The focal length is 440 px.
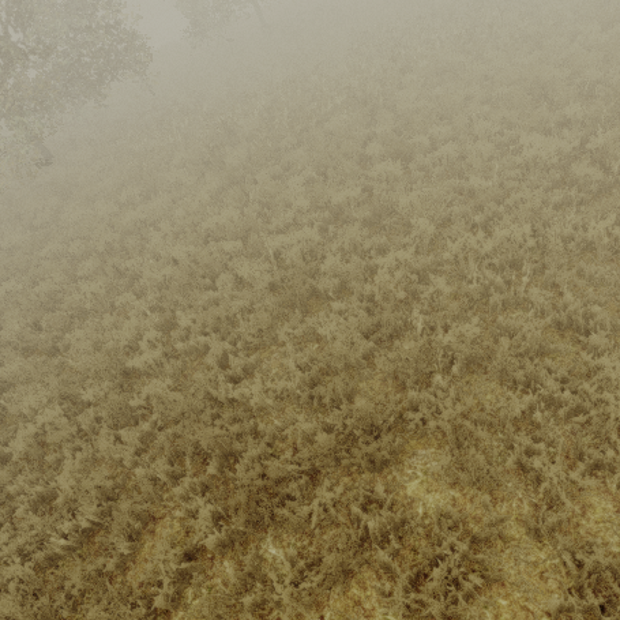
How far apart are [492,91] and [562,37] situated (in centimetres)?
287

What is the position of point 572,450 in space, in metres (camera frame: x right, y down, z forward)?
(2.58, 1.38, 4.27)

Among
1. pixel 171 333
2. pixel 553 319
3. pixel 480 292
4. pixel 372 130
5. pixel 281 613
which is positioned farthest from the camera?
pixel 372 130

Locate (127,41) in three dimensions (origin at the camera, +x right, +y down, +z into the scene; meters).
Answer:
(-6.37, -9.38, 15.23)

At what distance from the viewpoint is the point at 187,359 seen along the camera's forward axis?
7062mm

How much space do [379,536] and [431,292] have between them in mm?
3224

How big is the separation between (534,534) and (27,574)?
5.25m

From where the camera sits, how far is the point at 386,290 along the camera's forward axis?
623 centimetres

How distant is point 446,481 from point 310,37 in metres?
21.0

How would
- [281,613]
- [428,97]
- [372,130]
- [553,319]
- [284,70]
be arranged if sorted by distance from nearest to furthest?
[281,613]
[553,319]
[372,130]
[428,97]
[284,70]

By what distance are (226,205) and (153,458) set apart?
6317 mm

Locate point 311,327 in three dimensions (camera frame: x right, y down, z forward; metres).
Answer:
(0.02, 0.27, 6.60)

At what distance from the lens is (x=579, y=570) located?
12.0ft

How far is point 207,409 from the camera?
5904 mm

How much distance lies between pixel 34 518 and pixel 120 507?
101 centimetres

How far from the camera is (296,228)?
29.6 ft

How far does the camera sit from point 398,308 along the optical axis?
6248 millimetres

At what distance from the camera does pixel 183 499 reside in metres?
5.05

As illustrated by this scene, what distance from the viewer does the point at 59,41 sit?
1560cm

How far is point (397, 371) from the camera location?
18.0 ft

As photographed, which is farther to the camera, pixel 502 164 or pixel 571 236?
pixel 502 164

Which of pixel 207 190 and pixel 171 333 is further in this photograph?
pixel 207 190
